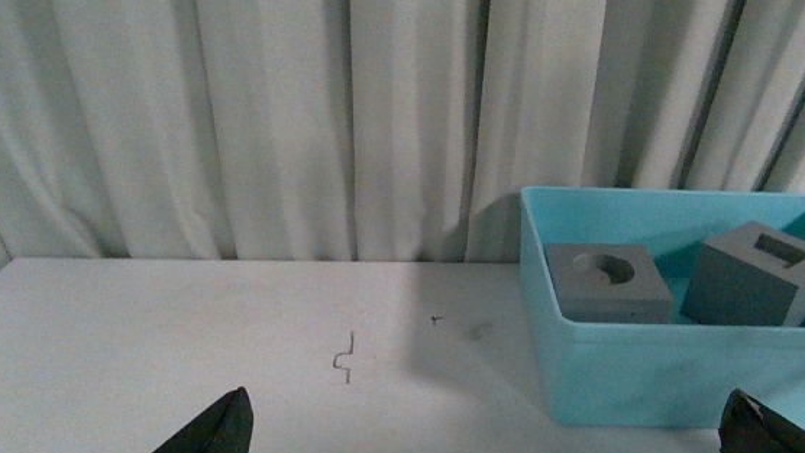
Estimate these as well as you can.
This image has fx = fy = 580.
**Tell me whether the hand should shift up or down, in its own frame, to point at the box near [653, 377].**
For pointing at the box near [653, 377], the required vertical shift in the end effector's frame is down.

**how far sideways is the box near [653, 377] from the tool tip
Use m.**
0.156 meters to the right to line up with the box near [653, 377].

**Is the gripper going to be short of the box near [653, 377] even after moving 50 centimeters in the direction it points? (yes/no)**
No

